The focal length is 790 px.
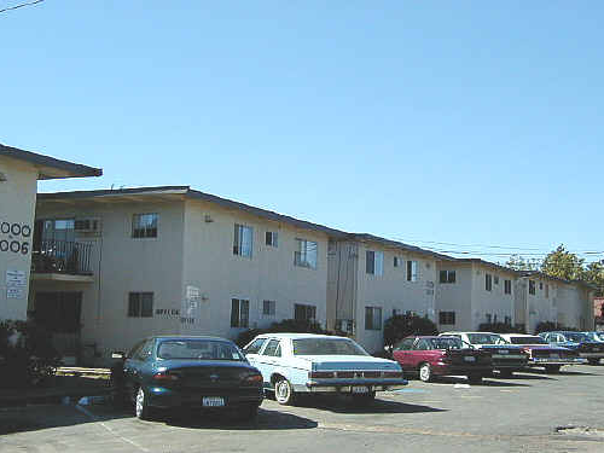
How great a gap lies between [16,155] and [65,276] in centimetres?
648

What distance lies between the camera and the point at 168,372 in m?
12.1

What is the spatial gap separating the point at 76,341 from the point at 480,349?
12552mm

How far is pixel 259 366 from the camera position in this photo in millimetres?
16074

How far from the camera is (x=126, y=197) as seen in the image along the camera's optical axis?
945 inches

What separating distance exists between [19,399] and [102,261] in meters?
10.8

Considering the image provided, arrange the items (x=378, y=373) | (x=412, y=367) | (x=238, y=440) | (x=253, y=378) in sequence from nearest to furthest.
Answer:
(x=238, y=440) → (x=253, y=378) → (x=378, y=373) → (x=412, y=367)

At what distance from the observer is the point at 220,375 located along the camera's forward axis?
12313mm

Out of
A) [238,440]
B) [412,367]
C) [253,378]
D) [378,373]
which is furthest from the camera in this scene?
[412,367]

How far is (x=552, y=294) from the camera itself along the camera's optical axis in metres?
61.5

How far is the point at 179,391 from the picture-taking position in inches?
473

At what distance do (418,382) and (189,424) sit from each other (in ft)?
36.4

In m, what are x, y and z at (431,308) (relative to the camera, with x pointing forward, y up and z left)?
(40.55, -4.23, -6.69)

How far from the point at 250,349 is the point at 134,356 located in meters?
3.46

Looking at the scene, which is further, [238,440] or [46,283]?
[46,283]

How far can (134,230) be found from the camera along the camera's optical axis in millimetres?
24910

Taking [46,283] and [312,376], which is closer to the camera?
[312,376]

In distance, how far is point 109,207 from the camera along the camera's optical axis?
25.5 m

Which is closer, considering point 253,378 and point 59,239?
point 253,378

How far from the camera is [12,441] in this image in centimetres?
1059

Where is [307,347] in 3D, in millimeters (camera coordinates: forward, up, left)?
(15617, -2393, -108)

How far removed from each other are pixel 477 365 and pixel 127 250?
36.9 ft

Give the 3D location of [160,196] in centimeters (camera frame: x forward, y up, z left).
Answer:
(2349, 90, 422)
